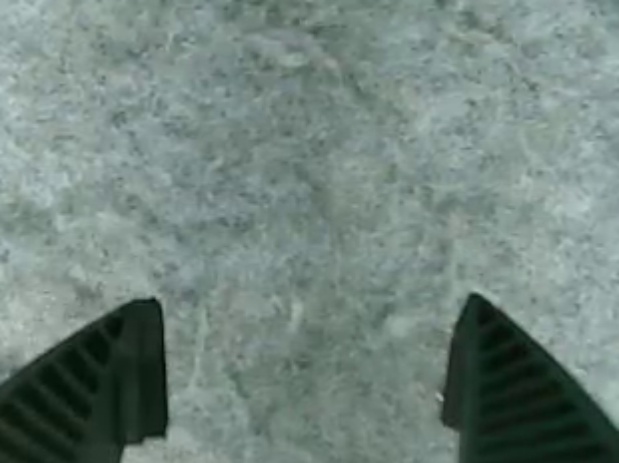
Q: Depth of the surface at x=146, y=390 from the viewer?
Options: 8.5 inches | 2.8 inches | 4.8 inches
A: 4.8 inches
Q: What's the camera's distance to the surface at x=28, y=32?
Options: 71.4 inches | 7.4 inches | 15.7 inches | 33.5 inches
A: 7.4 inches
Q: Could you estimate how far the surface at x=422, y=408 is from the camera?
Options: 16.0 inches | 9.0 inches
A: 9.0 inches
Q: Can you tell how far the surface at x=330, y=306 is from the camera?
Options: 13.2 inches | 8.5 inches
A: 8.5 inches
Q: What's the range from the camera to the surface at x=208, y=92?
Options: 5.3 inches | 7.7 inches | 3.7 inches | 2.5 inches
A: 7.7 inches
